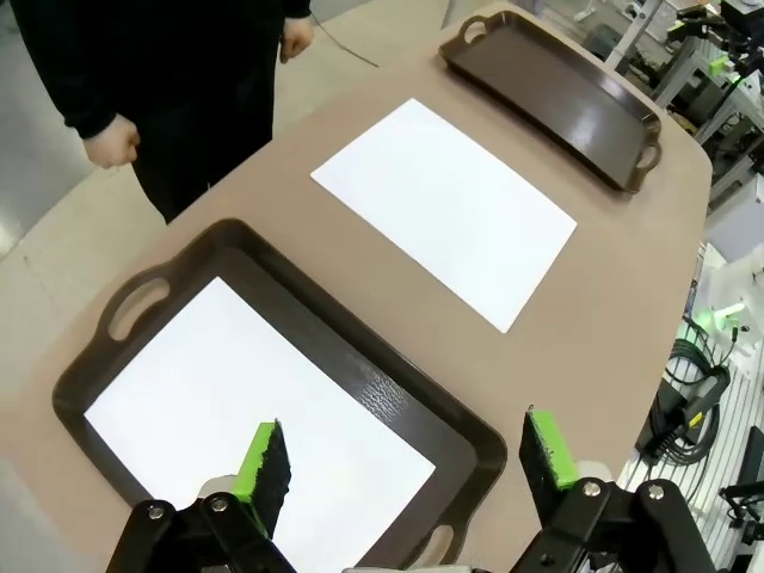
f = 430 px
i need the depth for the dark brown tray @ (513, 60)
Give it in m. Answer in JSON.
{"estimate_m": 0.677}
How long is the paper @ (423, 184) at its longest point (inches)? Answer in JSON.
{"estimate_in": 11.7}
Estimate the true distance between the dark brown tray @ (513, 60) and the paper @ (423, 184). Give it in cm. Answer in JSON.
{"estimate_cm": 36.7}
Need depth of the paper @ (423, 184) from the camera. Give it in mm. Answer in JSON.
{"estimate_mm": 535}
